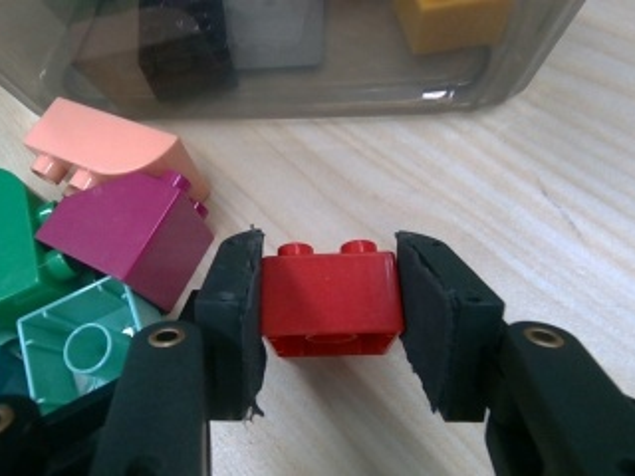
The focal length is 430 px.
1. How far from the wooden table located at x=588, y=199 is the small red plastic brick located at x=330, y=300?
4 inches
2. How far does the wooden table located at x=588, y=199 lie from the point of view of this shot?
5 inches
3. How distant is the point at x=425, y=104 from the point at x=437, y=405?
4 inches
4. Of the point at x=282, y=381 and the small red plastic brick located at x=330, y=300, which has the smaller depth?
the small red plastic brick located at x=330, y=300
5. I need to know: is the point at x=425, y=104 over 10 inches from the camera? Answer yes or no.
no
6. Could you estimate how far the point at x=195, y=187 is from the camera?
5 inches
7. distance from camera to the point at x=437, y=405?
3 inches
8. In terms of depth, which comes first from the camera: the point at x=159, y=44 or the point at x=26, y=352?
the point at x=26, y=352
